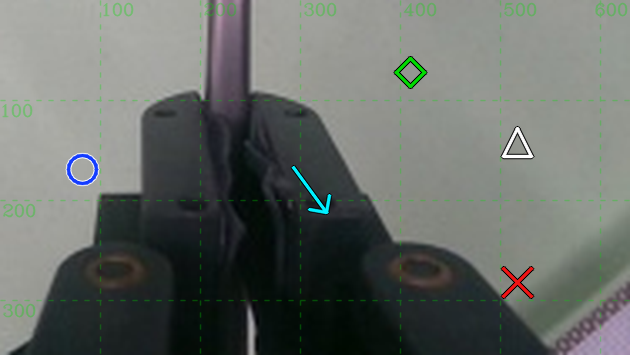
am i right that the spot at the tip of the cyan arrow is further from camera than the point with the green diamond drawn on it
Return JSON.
{"value": false}
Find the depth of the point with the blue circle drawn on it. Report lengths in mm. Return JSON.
{"value_mm": 197}
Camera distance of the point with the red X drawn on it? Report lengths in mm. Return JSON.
{"value_mm": 201}
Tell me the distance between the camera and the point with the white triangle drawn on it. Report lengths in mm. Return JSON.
{"value_mm": 201}
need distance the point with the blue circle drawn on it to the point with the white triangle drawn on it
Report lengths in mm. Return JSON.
{"value_mm": 116}
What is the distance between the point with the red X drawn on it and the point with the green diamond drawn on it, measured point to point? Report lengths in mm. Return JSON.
{"value_mm": 60}
